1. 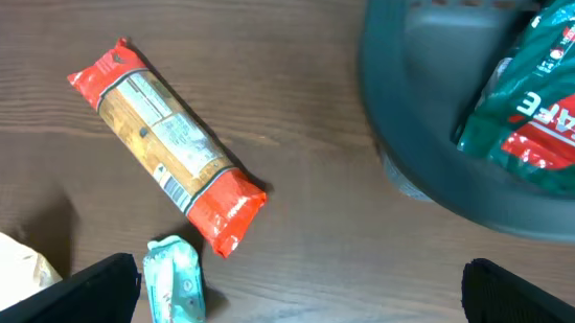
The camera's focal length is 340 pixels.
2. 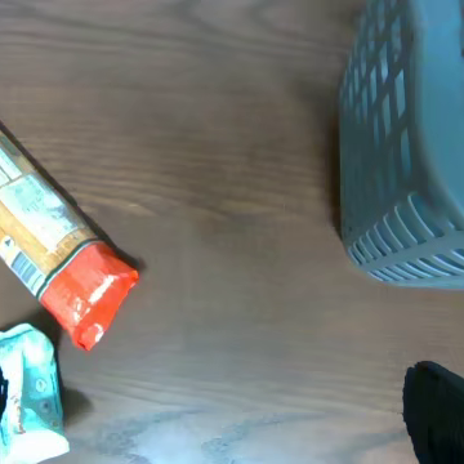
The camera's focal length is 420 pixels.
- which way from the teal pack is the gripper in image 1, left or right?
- left
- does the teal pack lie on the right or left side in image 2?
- left
